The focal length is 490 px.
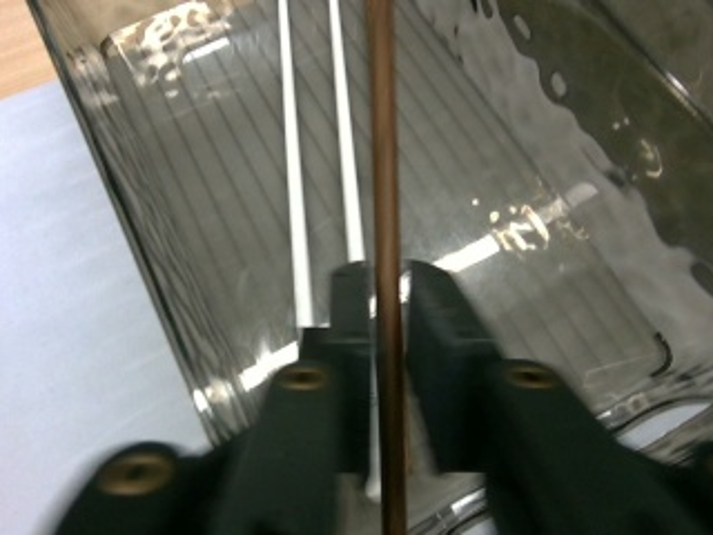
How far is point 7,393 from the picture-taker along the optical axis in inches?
6.98

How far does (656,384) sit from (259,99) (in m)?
0.202

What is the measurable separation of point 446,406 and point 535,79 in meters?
0.154

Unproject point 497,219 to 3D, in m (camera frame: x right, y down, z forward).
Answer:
(0.059, -0.020, 0.202)

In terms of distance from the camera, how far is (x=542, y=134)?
7.73 inches

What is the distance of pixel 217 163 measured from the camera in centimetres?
20.9

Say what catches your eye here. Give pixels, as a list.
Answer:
- brown chopstick (386, 134)

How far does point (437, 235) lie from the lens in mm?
199

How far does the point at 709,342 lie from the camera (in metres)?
0.165

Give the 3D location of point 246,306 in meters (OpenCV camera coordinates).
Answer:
(-0.043, 0.015, 0.188)

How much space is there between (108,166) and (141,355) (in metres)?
0.085

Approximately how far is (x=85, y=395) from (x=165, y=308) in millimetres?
94

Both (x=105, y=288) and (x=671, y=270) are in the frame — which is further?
(x=105, y=288)

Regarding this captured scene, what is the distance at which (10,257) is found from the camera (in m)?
0.195

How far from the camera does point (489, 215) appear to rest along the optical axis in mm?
203

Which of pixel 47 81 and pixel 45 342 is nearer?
pixel 45 342

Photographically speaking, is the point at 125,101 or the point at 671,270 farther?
the point at 125,101

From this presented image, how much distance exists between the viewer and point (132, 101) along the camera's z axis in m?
0.220
